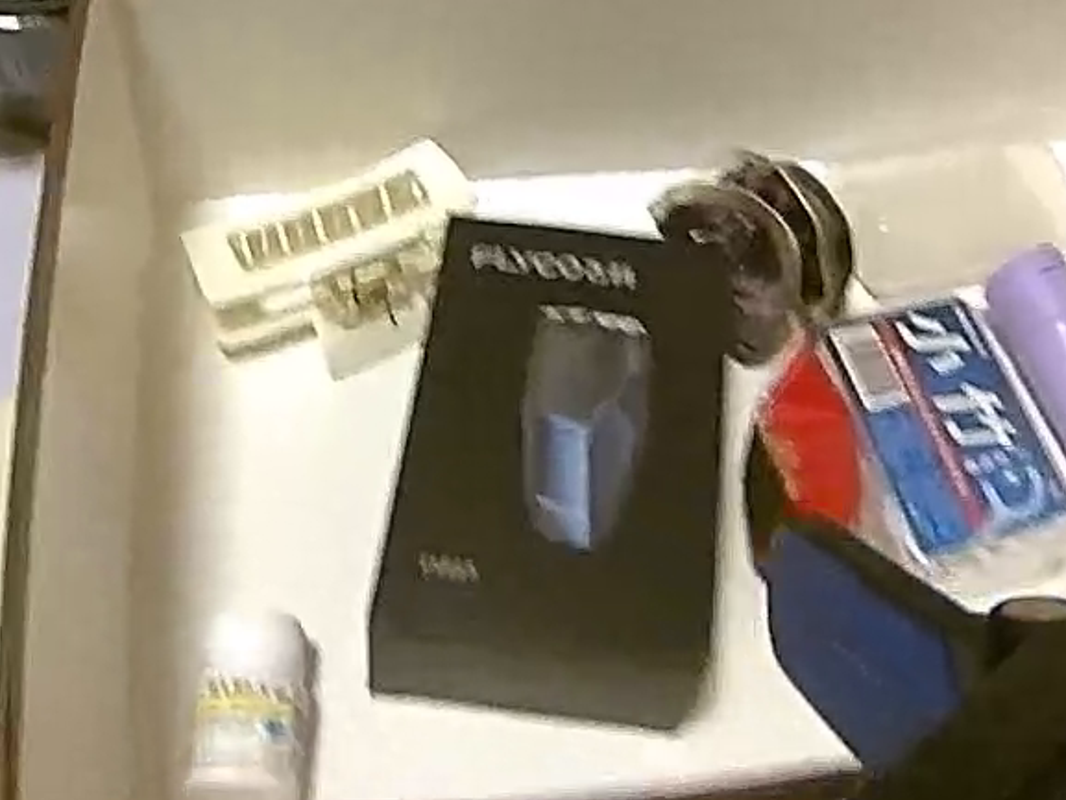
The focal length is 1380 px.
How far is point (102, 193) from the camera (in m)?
0.346
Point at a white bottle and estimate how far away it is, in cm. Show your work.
Location: (250, 680)
Endpoints: (192, 713), (310, 721)
Apparent size = sqrt((310 - 192)**2 + (721 - 713)**2) = 118 px
Actual size ~ 2.7 cm
Depth = focal length * actual size / apparent size = 1380 * 2.7 / 118 = 31.6 cm
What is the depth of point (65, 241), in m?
0.295
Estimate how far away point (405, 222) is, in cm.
39.6
